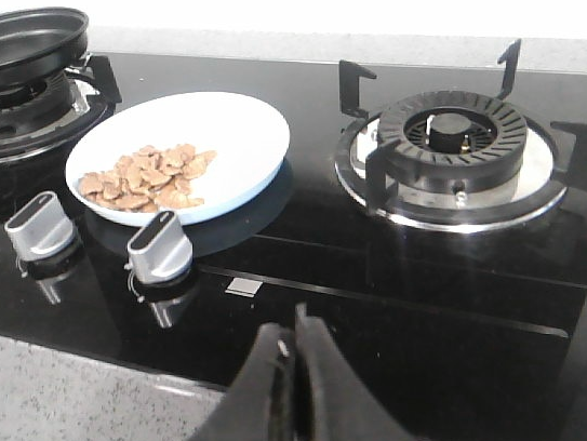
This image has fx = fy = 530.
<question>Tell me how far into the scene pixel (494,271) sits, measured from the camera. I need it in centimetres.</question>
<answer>Roughly 33.8 centimetres.</answer>
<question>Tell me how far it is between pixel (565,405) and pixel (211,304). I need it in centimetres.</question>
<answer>Roughly 20.2 centimetres.</answer>
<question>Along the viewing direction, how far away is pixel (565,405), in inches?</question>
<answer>Roughly 10.5 inches.</answer>
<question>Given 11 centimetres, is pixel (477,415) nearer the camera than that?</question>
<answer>No.</answer>
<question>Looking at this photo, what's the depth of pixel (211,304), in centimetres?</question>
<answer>Roughly 33.6 centimetres.</answer>
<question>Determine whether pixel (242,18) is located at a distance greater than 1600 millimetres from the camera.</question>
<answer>No.</answer>
